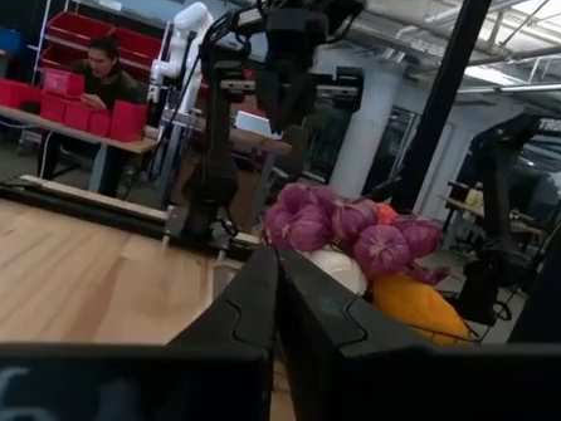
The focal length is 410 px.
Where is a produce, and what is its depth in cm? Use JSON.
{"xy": [383, 255], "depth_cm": 37.4}
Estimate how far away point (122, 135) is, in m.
2.139
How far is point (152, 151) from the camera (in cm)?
232.9
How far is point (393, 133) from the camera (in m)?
5.368
